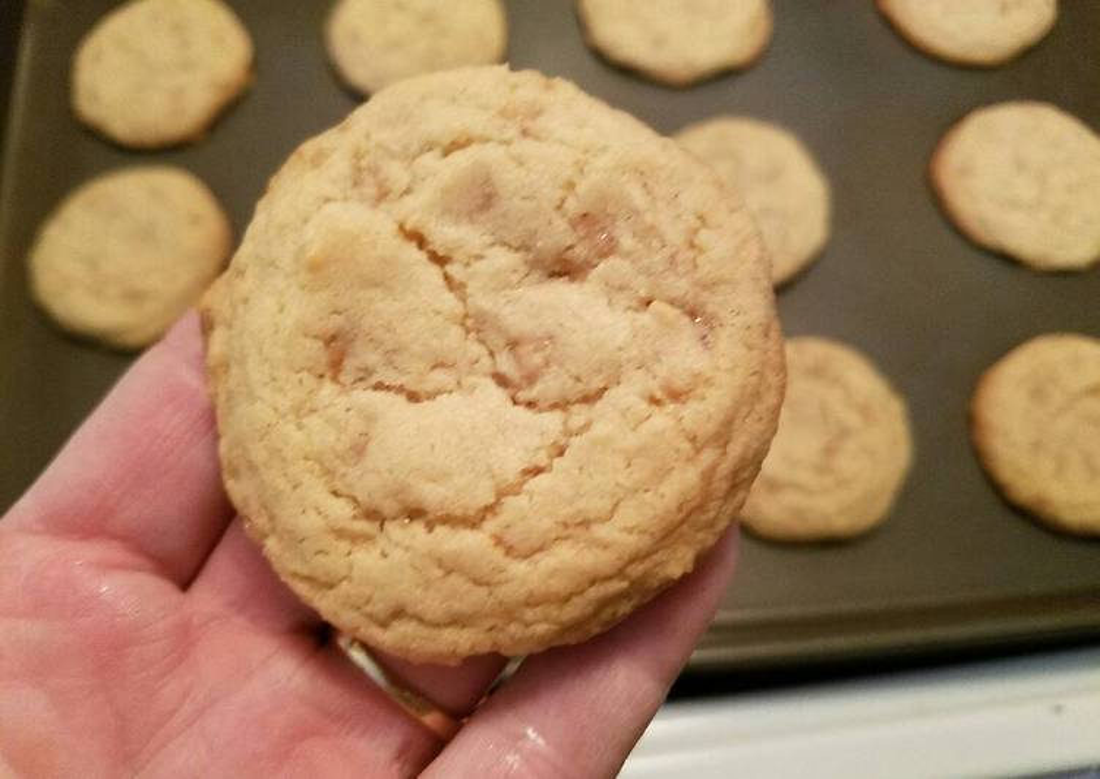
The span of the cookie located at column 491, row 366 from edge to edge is 74 mm.
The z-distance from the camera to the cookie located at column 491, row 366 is 192 mm.
